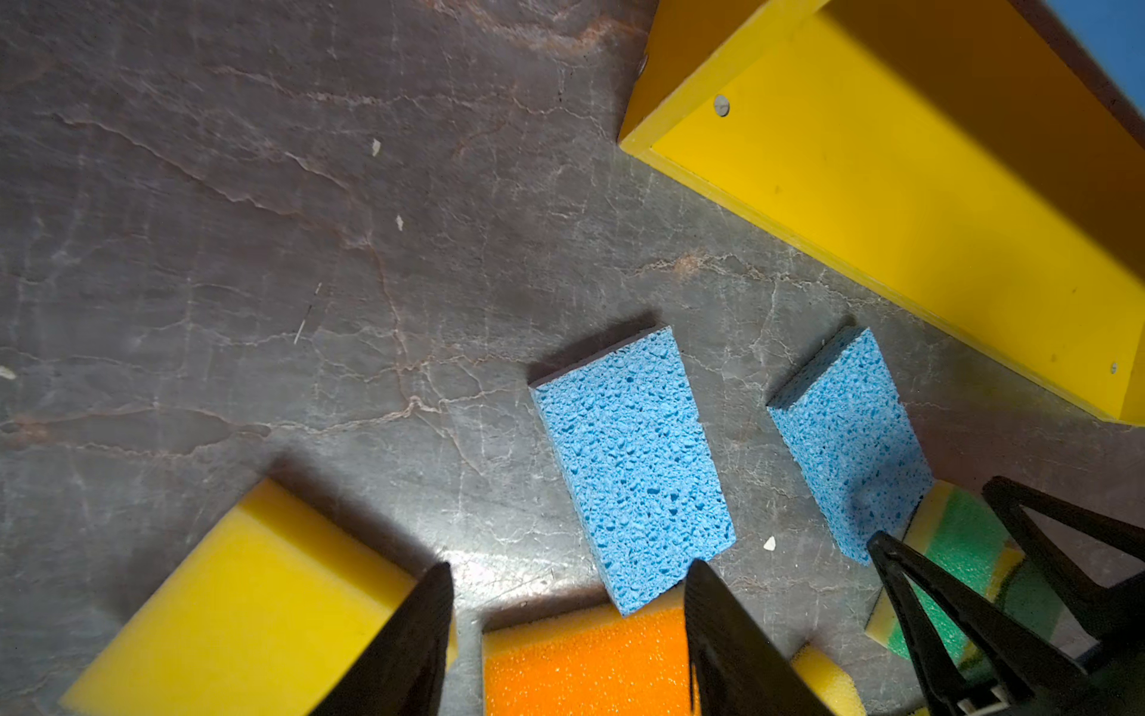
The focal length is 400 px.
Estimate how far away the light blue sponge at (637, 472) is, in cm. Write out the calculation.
True span: about 7.6 cm
Opposite edges: (572, 497), (707, 446)
Apparent span = sqrt((707 - 572)^2 + (497 - 446)^2) = 144 px
Depth = focal length * true span / apparent span = 400 * 7.6 / 144 = 21.1 cm
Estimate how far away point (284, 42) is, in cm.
15.5
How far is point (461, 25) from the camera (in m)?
0.174
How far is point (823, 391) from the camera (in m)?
0.235
